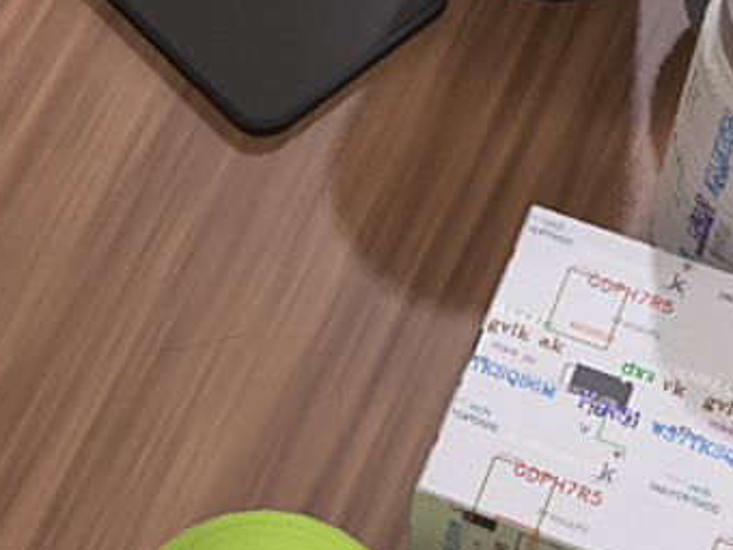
What's the distance to the surface at column 628, row 216 from the camera position? Roughly is fine. -> 640 millimeters or so.
Would you say the surface at column 31, row 376 lies more than 290 millimeters from where the camera is? -> Yes.
The surface at column 274, row 42 and the surface at column 652, row 404: which one is nearer to the camera? -> Should be the surface at column 652, row 404.
What's the range from the camera to the surface at column 195, row 514? Roughly is fine. -> The surface at column 195, row 514 sits about 596 millimeters away.
depth from camera for the surface at column 682, row 339
Roughly is fine. -> The depth is 551 millimeters.
Camera distance of the surface at column 171, row 510? Roughly is fine. -> Looks like 596 millimeters.
What's the spatial distance between the surface at column 31, row 376 and the surface at column 274, row 42? Roughly is fine. -> About 114 millimeters.
distance from the surface at column 652, row 404 to the surface at column 171, row 510? Roughly is fine. -> Best guess: 126 millimeters.
